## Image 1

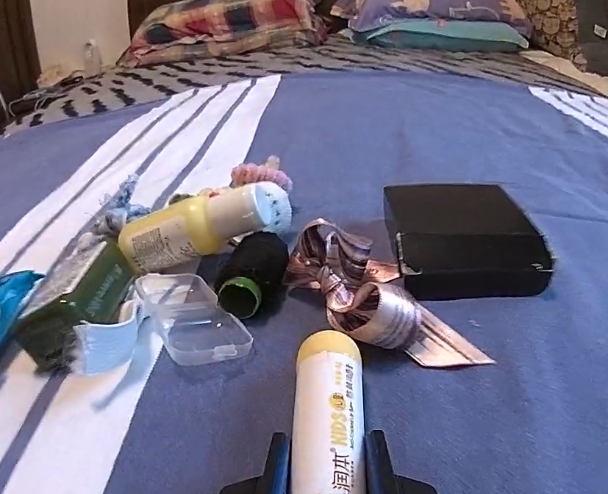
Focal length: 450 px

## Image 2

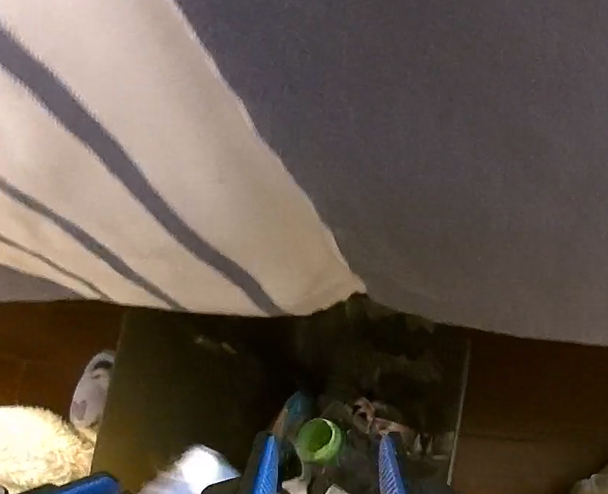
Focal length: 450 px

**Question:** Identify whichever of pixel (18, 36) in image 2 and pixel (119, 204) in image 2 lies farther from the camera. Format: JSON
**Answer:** {"value": "pixel (119, 204) in image 2"}

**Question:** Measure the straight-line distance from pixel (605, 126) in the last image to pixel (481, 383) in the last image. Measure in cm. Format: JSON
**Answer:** {"value_cm": 35.8}

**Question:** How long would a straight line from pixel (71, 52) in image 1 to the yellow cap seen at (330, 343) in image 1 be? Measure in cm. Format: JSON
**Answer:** {"value_cm": 219.1}

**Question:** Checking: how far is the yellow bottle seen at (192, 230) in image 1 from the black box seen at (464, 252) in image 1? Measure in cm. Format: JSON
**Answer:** {"value_cm": 12.8}

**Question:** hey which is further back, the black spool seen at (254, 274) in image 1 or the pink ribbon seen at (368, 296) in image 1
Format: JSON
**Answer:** {"value": "black spool"}

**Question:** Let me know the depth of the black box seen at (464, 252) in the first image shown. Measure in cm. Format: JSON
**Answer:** {"value_cm": 18.9}

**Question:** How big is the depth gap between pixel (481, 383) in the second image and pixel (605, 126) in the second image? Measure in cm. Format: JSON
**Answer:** {"value_cm": 30.9}

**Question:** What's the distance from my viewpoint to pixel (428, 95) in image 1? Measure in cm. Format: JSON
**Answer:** {"value_cm": 60.1}

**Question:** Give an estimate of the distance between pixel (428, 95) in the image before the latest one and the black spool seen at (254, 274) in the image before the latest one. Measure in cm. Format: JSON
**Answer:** {"value_cm": 50.5}

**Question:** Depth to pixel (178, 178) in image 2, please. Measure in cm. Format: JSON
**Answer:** {"value_cm": 11.8}

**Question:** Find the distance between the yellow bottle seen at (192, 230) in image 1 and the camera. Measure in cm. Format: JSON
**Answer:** {"value_cm": 22.1}

